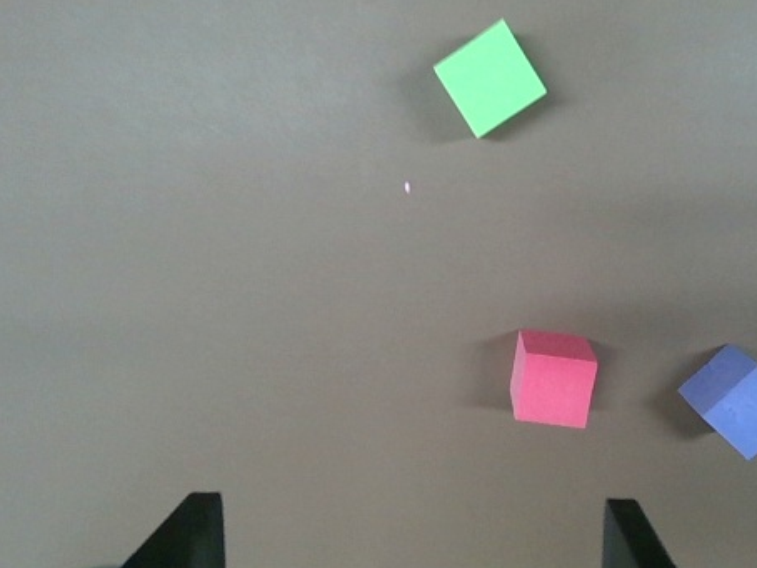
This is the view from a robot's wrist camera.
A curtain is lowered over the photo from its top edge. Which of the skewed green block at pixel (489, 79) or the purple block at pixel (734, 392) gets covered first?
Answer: The skewed green block
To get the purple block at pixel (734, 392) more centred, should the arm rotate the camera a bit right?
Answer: Yes
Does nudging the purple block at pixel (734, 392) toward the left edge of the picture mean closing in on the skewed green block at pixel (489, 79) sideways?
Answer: Yes
